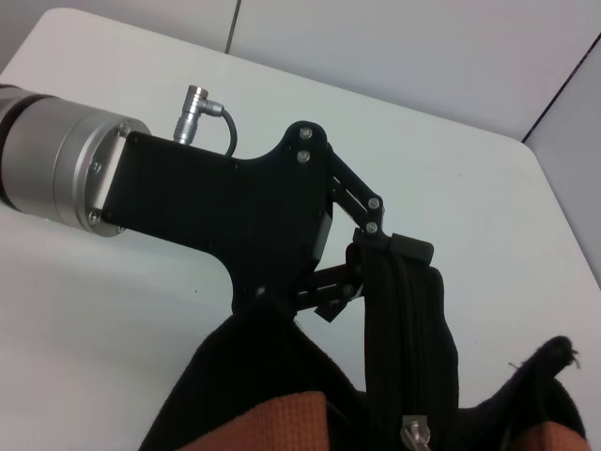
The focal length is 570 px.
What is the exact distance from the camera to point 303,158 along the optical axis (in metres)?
0.225

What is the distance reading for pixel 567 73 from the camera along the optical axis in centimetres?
68.2

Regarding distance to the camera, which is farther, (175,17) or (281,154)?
(175,17)

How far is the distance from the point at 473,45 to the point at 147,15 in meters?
0.371

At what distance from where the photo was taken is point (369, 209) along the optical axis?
227 millimetres

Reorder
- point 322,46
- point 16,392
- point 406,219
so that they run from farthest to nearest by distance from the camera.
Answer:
point 322,46
point 406,219
point 16,392

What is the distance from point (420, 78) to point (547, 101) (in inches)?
6.46

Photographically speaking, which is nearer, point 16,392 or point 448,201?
point 16,392

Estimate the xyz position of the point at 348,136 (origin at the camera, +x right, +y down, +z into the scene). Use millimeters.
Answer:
(46, -99, 621)

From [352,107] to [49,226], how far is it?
1.243 ft

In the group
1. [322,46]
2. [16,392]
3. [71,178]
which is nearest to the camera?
[71,178]

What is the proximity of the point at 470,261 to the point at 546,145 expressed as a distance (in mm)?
259

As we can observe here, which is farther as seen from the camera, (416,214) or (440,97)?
(440,97)

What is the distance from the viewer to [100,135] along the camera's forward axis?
226 mm

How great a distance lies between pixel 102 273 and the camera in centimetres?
39.6

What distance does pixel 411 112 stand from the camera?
707mm

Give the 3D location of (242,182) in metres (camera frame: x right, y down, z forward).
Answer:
(-0.025, -0.018, 0.226)

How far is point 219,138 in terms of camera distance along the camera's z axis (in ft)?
1.782

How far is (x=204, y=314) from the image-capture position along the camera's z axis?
400mm

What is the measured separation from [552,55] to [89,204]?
1.985 ft

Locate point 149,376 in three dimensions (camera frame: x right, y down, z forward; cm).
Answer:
(-9.8, 9.3, 35.6)

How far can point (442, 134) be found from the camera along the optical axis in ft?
2.274

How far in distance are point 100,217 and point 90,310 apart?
16.0 cm
